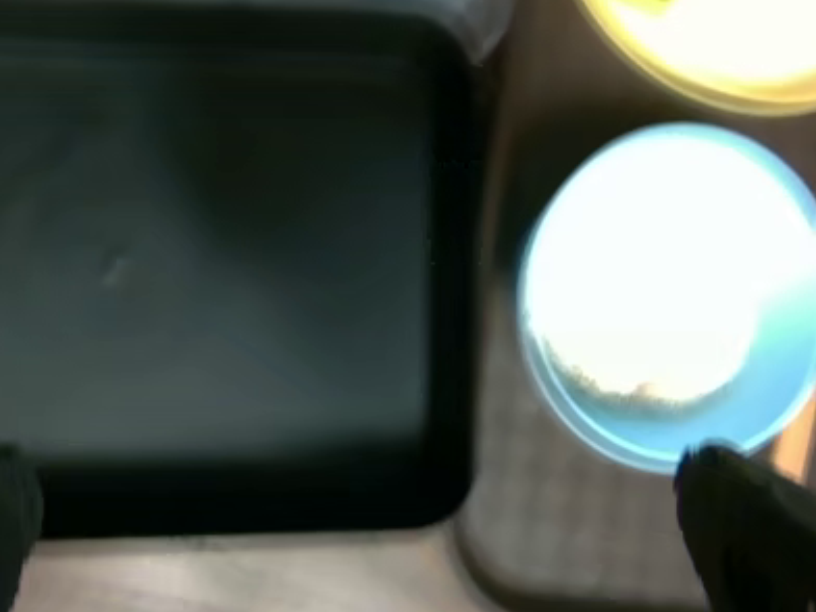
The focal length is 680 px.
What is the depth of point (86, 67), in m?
0.262
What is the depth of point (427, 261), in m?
0.276
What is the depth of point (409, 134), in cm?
27.8
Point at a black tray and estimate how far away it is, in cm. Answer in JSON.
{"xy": [103, 215], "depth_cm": 26.1}
